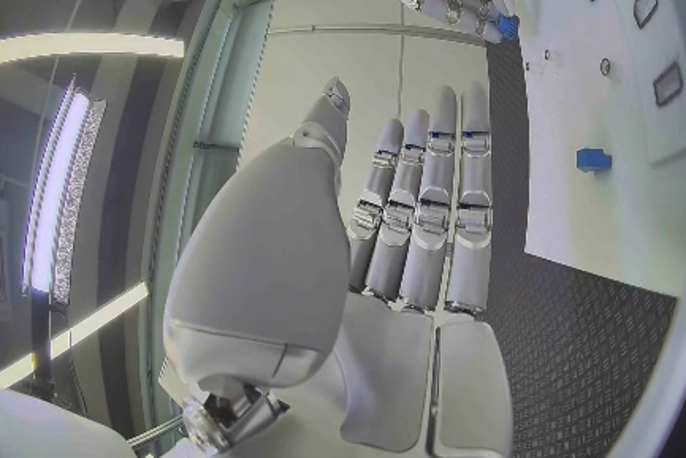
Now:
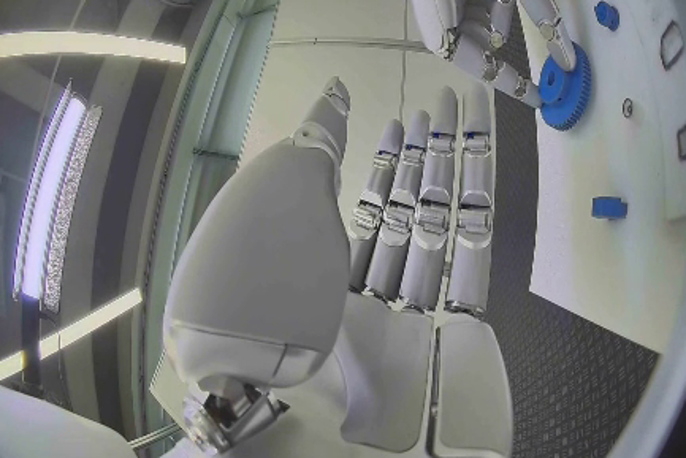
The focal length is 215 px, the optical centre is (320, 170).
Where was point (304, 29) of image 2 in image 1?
[302, 17]
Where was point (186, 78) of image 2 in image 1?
[184, 72]
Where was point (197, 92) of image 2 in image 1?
[196, 85]
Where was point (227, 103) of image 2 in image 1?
[226, 95]
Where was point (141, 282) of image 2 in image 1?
[147, 277]
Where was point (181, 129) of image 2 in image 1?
[181, 122]
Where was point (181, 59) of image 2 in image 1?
[179, 53]
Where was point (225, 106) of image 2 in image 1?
[224, 98]
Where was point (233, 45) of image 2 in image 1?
[230, 36]
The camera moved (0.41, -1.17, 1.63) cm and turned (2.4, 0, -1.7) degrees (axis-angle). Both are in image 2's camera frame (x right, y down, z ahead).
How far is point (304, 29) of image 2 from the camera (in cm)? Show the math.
Same point in image 1: (302, 17)
Lens distortion: too large to triangulate
Estimated depth ≈ 123.9 cm
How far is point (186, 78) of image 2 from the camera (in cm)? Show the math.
Same point in image 1: (184, 72)
Lens distortion: too large to triangulate
Estimated depth ≈ 150.3 cm
